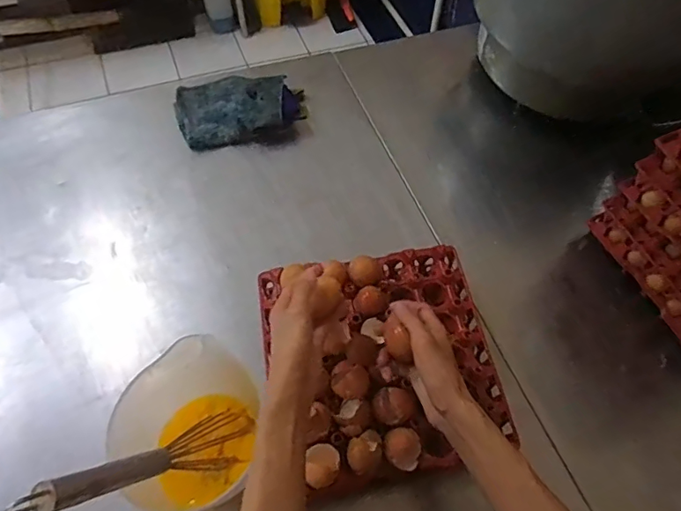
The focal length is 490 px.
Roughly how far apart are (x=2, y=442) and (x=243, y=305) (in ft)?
1.103

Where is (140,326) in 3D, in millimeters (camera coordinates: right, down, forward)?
(-292, 102, 760)

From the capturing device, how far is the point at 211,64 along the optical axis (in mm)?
2247

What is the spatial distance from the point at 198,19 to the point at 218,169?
1789 mm

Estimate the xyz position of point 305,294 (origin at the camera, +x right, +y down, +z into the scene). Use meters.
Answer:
(-0.034, 0.039, 0.505)

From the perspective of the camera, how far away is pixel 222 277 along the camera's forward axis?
31.38 inches

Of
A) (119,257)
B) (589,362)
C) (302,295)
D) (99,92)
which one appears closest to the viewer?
(302,295)

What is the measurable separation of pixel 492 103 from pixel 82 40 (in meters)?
2.103

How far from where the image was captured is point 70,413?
69.4 centimetres

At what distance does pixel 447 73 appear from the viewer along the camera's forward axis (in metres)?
1.103

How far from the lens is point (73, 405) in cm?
70.0

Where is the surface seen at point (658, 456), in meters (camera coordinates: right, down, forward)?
(0.446, 0.281, 0.674)

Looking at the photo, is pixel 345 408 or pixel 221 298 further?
pixel 221 298

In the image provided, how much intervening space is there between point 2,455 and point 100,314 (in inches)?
7.93

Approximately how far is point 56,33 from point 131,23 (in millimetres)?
342

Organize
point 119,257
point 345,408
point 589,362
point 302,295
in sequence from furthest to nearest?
point 119,257 > point 589,362 > point 345,408 > point 302,295

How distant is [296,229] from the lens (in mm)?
831

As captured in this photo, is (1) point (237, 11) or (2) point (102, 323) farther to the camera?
(1) point (237, 11)

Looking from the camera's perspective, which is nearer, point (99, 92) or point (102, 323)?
point (102, 323)

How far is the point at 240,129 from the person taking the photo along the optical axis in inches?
35.65

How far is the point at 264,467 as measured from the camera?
0.431 m

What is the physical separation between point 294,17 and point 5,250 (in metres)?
1.937

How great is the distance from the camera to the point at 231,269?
0.802 metres
